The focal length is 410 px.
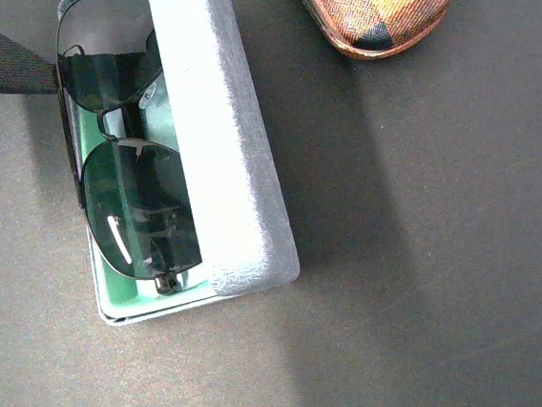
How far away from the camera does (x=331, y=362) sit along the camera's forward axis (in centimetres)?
16.8

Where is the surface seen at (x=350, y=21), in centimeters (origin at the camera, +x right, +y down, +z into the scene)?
(3.3, -7.5, 17.0)

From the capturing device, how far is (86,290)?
19.1 cm

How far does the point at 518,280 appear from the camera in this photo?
16.4 cm

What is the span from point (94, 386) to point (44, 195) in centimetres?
9.2

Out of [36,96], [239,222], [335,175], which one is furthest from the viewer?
[36,96]

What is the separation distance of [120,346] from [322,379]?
0.09 m

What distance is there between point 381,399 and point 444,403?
25 millimetres

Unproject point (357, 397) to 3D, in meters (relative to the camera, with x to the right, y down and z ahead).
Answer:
(0.035, 0.079, 0.164)

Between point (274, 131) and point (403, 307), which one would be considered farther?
point (274, 131)

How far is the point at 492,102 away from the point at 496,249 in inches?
2.65

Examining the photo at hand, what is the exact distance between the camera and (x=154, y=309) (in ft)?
0.55

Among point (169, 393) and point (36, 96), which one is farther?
point (36, 96)

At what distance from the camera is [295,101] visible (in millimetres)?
196

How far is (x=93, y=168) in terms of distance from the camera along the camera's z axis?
6.82 inches

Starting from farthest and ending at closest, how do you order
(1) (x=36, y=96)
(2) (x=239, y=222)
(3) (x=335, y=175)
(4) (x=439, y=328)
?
(1) (x=36, y=96) → (3) (x=335, y=175) → (4) (x=439, y=328) → (2) (x=239, y=222)

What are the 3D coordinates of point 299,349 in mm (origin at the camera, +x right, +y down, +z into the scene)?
(12, 61, 171)

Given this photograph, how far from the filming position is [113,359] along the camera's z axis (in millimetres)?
182

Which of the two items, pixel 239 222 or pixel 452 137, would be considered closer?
pixel 239 222

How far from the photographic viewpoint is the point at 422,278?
0.557ft

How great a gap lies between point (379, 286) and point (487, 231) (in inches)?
2.04

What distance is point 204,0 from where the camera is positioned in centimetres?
11.8

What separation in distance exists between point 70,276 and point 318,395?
4.83 inches
